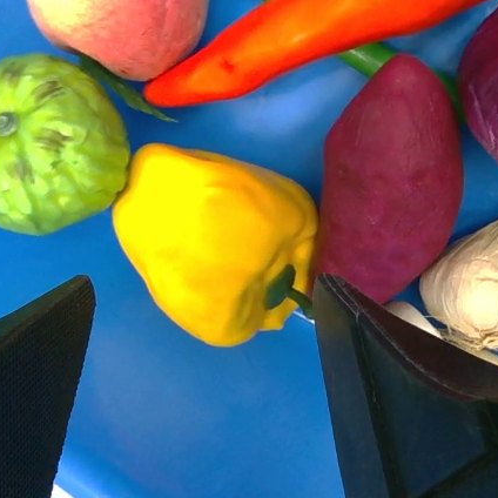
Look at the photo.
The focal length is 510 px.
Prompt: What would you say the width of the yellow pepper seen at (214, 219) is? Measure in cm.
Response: ~8.2 centimeters

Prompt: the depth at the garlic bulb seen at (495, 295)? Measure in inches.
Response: ~6.8 inches

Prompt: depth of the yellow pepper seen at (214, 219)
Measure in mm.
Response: ~189 millimeters

